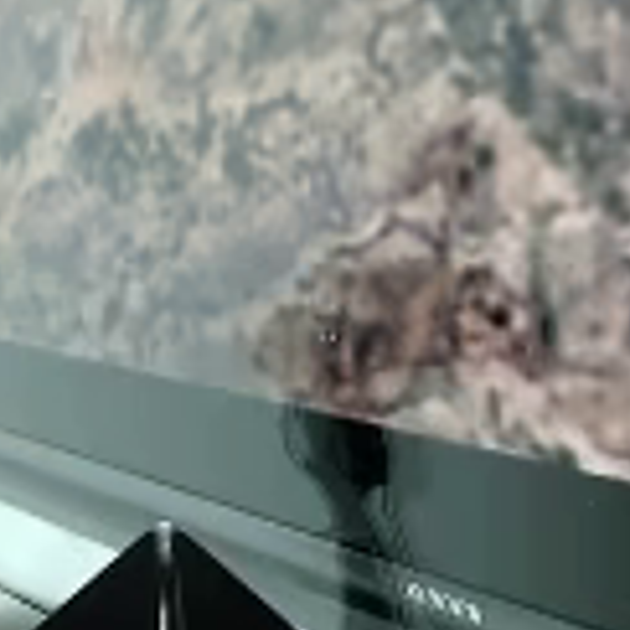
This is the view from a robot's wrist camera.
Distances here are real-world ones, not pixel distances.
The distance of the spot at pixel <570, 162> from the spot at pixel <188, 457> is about 0.195 metres.
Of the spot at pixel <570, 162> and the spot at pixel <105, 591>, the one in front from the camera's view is the spot at pixel <105, 591>.
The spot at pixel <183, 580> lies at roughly 0.144 metres from the camera.
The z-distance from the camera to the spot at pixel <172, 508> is 0.465 metres.
